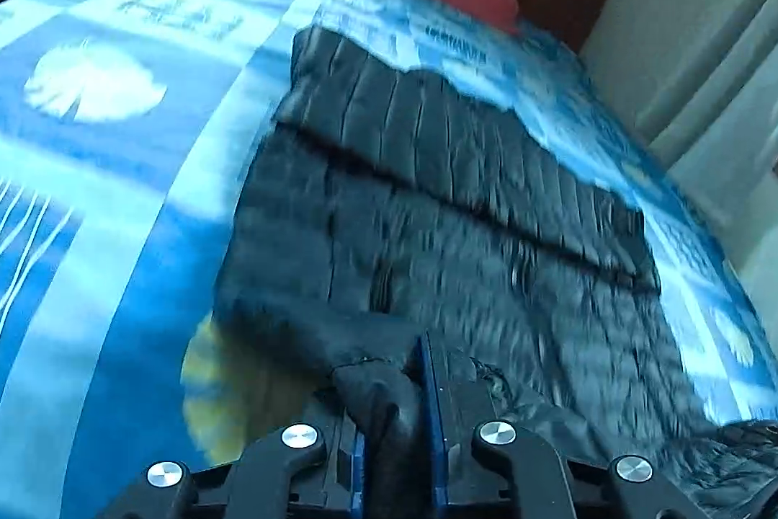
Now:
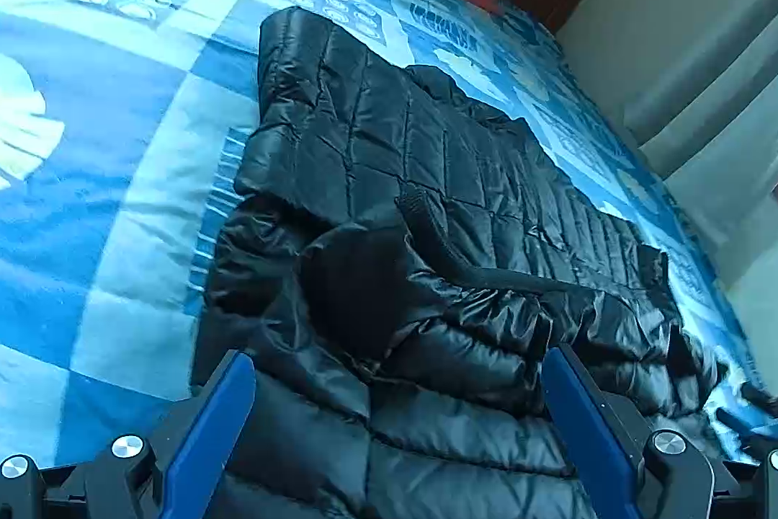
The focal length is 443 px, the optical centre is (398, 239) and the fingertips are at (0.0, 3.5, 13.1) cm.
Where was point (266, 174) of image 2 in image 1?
[290, 113]
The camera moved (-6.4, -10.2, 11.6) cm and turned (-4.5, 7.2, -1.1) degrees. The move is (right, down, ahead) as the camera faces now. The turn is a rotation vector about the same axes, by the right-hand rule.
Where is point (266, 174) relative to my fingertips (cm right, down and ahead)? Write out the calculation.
Same point in image 1: (290, 113)
Lens distortion: too large to triangulate
Depth by eye: about 20.6 cm
Right of the camera: about -6.4 cm
Down from the camera: about -3.1 cm
Offset = (right, down, depth) - fingertips = (-6.4, -3.1, 20.6) - (0.0, 3.5, 13.1) = (-6.4, -6.6, 7.5) cm
Would the fingertips close on that exact spot? no
